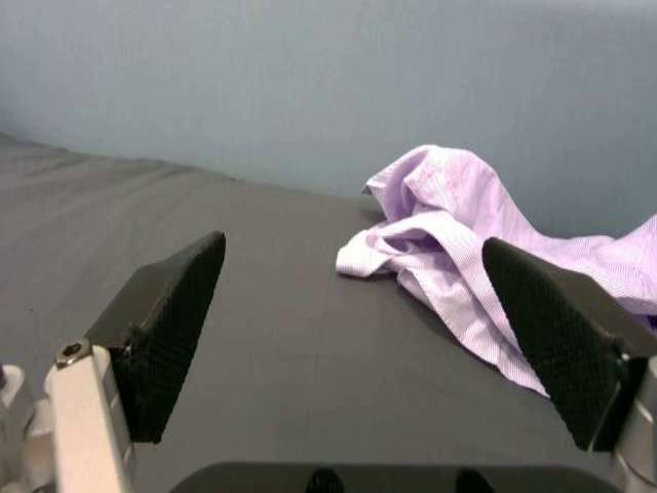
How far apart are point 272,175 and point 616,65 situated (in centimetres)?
69.2

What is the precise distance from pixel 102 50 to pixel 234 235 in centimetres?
48.6

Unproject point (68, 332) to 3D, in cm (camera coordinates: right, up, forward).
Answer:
(-26.9, -6.5, 34.4)

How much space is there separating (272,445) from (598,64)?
2.480 ft

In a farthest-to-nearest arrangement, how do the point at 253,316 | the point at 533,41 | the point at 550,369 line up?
the point at 533,41 > the point at 253,316 > the point at 550,369

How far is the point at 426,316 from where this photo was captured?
0.41 meters

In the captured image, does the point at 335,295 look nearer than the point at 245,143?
Yes

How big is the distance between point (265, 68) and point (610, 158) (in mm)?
718

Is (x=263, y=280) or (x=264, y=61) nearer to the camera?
(x=263, y=280)

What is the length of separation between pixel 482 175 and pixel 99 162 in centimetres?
74.3

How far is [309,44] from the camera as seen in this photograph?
25.88 inches

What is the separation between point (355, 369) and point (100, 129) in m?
0.76

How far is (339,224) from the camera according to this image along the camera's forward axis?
0.60 m

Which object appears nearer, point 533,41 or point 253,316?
point 253,316

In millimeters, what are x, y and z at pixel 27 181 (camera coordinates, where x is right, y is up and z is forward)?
(-540, 91, 596)

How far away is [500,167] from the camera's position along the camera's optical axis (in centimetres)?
69.4

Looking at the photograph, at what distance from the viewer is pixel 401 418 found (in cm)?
30.6

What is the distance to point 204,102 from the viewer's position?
28.29 inches

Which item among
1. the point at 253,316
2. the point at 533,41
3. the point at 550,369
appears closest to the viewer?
the point at 550,369

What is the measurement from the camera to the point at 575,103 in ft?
2.11

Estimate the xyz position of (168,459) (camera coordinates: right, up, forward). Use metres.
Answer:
(-0.126, -0.127, 0.264)

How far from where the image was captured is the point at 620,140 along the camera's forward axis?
0.66 meters

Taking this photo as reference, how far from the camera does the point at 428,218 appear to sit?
408mm
